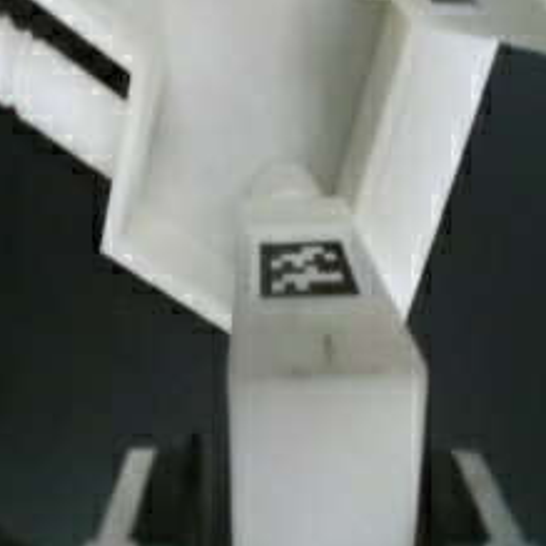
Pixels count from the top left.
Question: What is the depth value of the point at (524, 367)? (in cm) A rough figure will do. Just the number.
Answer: 16

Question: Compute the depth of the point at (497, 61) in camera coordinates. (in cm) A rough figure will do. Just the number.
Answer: 14

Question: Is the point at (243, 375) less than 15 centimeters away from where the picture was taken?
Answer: Yes

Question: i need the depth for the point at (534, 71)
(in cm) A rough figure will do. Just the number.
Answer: 14

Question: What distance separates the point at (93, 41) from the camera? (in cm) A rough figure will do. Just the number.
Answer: 11

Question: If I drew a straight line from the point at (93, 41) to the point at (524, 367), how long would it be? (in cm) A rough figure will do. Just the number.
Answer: 17

